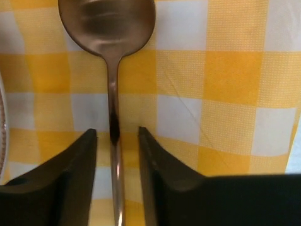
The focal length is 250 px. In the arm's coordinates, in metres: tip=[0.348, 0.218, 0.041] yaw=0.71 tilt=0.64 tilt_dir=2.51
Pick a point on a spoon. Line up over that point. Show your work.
Spoon: at (107, 8)
Going straight down, the gripper lands at: (117, 132)
Gap right in the picture ≈ 0.000 m
Gap up in the picture ≈ 0.069 m
Picture right, in the arm's axes = (cos(yaw), sin(yaw)) = (cos(0.71), sin(0.71)) = (0.758, 0.652)
Picture up, in the arm's axes = (-sin(yaw), cos(yaw)) = (-0.652, 0.758)
Move = gap right × picture right + gap up × picture up = 0.000 × (0.758, 0.652) + 0.069 × (-0.652, 0.758) = (-0.045, 0.052) m
Goal = tip + move = (0.348, 0.218) + (-0.045, 0.052) = (0.303, 0.270) m
Length of the move = √((-0.045)² + 0.052²) = 0.069 m
Lined up before the move (within 0.02 m)? 0.069 ≥ 0.02, so no
